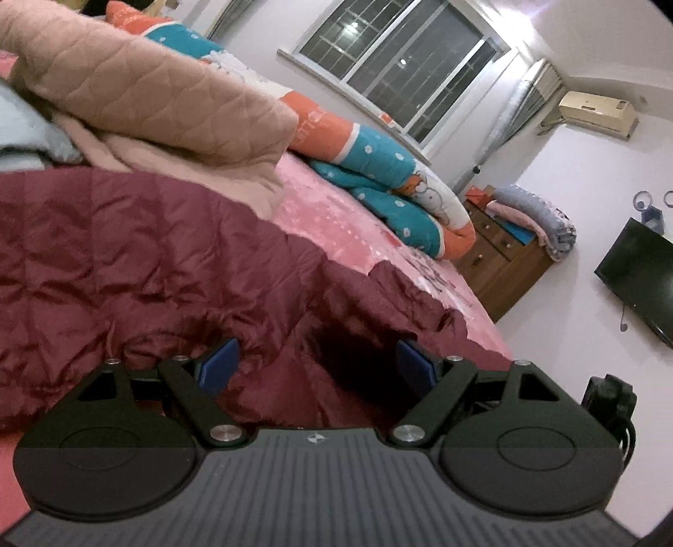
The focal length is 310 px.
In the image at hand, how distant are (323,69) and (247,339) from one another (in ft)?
7.67

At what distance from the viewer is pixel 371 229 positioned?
68.3 centimetres

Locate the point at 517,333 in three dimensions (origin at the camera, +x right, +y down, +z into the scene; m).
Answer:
(1.146, 0.382, 1.527)

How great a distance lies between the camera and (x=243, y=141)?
344 mm

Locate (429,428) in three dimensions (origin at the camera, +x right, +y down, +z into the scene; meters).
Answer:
(0.025, 0.037, 0.062)

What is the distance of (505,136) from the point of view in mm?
2014

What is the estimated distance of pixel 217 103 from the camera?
297 millimetres

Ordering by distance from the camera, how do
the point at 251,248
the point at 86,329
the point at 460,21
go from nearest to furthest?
1. the point at 86,329
2. the point at 251,248
3. the point at 460,21

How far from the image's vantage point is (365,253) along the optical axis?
53.6 cm

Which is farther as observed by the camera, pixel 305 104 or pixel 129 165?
pixel 305 104

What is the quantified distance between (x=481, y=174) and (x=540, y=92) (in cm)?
93.7

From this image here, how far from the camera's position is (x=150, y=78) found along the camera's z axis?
236 mm

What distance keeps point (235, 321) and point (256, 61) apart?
227.4 cm

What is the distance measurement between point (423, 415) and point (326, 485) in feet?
0.10

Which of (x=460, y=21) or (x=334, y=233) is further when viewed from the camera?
(x=460, y=21)

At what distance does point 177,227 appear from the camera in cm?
20.2

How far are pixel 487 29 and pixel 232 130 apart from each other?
2635mm

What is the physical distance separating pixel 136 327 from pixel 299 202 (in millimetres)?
414

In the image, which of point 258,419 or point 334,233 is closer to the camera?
point 258,419

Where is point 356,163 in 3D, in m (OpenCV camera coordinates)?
(0.102, -0.289, 0.838)

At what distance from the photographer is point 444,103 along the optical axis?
2.13m

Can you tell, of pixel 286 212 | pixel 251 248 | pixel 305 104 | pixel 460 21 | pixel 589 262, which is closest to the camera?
pixel 251 248

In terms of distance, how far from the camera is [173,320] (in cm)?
15.9
